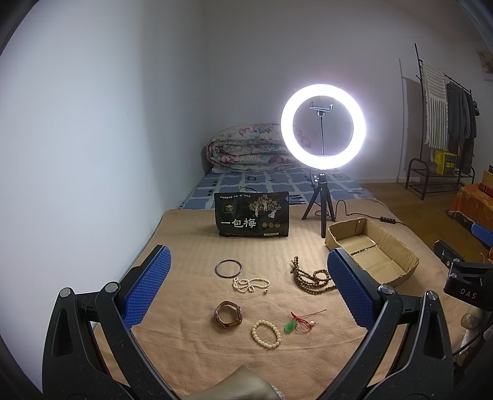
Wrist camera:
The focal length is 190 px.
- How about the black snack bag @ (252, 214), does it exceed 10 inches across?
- no
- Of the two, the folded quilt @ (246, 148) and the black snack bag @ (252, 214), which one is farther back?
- the folded quilt
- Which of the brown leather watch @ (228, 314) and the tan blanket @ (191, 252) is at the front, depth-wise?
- the brown leather watch
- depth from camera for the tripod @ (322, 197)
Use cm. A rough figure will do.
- 58 centimeters
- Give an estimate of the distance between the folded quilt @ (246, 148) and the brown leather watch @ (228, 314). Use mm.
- 1122 millimeters
